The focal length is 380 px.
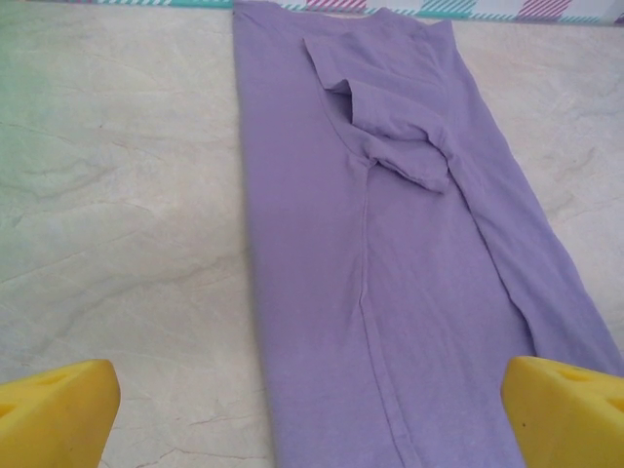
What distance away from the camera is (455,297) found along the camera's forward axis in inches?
12.98

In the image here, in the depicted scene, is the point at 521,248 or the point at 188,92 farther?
the point at 188,92

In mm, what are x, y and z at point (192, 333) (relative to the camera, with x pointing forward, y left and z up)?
(279, 83, -72)

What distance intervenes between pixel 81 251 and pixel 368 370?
0.782ft

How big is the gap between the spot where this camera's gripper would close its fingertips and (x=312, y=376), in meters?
0.197

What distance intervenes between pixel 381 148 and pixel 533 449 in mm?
340

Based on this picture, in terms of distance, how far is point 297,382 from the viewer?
27.4cm

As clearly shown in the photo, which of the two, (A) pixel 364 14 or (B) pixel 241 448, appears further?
(A) pixel 364 14

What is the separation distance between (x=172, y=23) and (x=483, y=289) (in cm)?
44.0

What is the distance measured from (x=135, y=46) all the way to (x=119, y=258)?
25.4cm

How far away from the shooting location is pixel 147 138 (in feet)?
1.167

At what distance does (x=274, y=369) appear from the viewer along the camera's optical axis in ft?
0.905

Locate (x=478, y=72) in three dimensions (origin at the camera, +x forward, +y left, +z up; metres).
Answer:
(0.496, -0.224, 0.213)

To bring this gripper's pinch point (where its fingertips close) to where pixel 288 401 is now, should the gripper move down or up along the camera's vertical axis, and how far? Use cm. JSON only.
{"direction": "down", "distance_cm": 8.1}

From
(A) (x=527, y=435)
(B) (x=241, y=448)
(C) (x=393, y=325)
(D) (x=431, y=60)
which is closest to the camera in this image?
(A) (x=527, y=435)

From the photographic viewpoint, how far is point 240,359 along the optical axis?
0.906 ft

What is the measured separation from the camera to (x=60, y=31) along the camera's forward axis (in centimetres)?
40.3

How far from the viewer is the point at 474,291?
33.6cm

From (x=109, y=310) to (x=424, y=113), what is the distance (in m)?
0.368

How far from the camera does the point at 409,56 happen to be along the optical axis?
1.580 ft

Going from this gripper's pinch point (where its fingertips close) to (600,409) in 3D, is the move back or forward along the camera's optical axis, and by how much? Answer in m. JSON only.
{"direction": "back", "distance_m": 0.027}

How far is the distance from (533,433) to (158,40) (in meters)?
0.478

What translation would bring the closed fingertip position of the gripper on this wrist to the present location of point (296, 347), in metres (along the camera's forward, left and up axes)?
(0.193, 0.008, -0.049)

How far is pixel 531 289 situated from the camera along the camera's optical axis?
34.4cm

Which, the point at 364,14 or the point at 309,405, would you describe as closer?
the point at 309,405

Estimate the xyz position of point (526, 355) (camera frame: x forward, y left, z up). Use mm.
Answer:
(315, -183, -100)

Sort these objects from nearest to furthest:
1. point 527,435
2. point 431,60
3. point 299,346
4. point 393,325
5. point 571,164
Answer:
point 527,435
point 299,346
point 393,325
point 571,164
point 431,60
